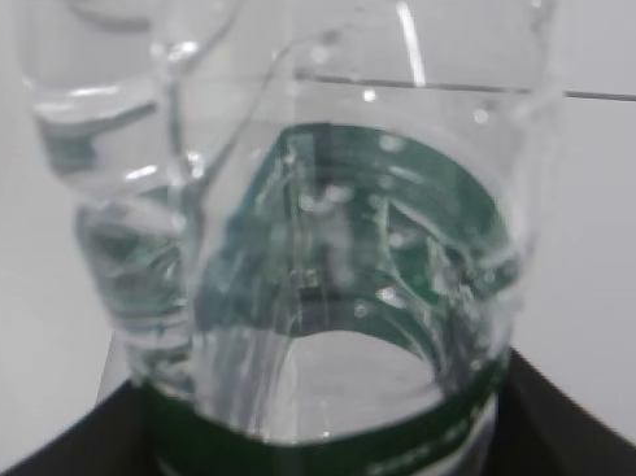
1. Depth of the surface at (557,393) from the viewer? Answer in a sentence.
Its depth is about 8.7 centimetres.
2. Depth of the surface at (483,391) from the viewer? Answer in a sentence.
Its depth is about 9.8 centimetres.
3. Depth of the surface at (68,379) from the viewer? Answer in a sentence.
Its depth is about 35.0 centimetres.
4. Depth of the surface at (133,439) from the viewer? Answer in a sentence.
Its depth is about 8.1 centimetres.
